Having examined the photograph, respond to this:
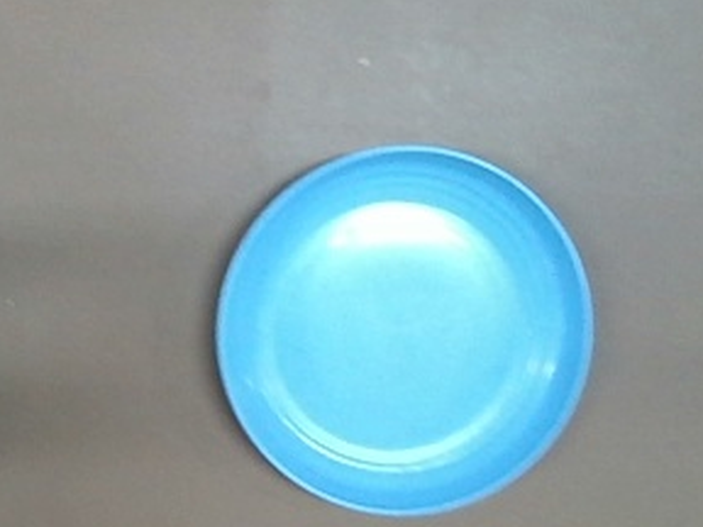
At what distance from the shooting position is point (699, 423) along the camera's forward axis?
1.837 ft

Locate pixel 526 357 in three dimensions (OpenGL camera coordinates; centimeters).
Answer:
(9.2, -5.1, -53.0)

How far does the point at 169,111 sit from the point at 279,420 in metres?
0.18

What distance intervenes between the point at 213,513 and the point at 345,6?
287 millimetres

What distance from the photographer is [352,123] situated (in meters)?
0.52

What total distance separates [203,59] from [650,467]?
13.25 inches

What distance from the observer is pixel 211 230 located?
0.51 meters

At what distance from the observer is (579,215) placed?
0.54 metres

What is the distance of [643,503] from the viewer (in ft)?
1.83

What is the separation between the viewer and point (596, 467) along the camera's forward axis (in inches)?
21.78

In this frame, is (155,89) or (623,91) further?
(623,91)

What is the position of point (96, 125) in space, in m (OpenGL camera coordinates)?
(-0.137, 0.074, -0.494)

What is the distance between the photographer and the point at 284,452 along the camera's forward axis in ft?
1.67

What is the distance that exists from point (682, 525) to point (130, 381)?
322 millimetres

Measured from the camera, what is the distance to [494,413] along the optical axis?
20.92 inches

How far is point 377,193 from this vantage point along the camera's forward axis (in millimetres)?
512

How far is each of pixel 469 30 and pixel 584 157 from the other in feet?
0.31

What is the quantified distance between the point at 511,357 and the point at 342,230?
0.378ft

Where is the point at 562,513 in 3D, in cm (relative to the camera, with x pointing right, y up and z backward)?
(11.7, -14.1, -55.3)

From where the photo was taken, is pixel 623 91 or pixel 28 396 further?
pixel 623 91
